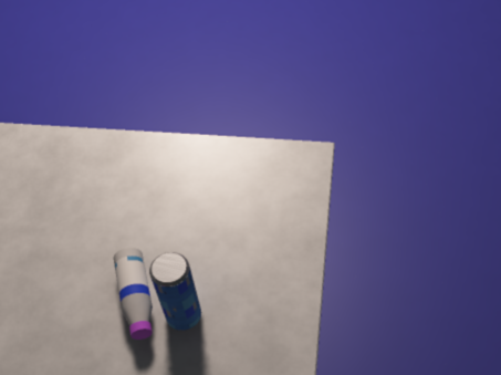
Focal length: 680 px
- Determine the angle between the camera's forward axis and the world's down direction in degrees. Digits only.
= 39
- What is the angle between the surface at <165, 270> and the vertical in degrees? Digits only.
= 90
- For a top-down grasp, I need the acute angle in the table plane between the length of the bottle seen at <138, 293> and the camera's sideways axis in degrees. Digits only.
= 76
